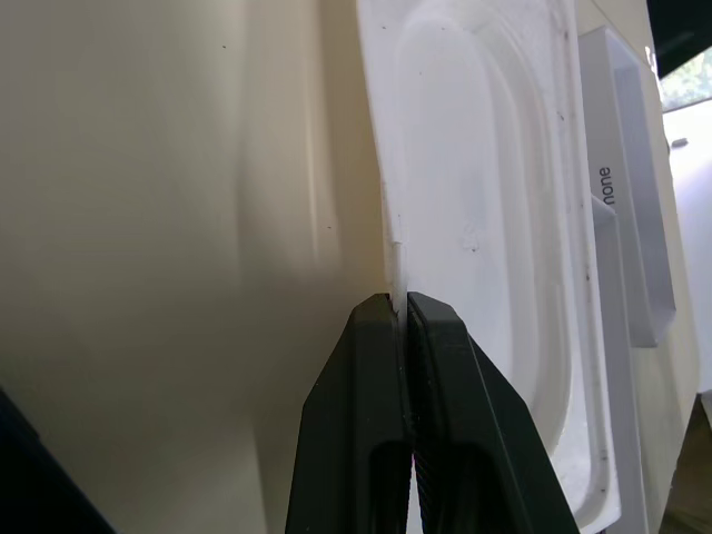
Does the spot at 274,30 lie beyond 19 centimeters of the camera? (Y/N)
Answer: N.
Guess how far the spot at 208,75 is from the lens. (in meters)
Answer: 0.093 meters.
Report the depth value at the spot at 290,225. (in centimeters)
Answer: 10.2 centimeters.
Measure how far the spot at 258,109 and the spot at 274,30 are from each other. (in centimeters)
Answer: 2.3 centimeters.
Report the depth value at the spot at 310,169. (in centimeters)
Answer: 10.9 centimeters.
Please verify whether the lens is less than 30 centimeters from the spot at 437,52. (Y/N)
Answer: Y.
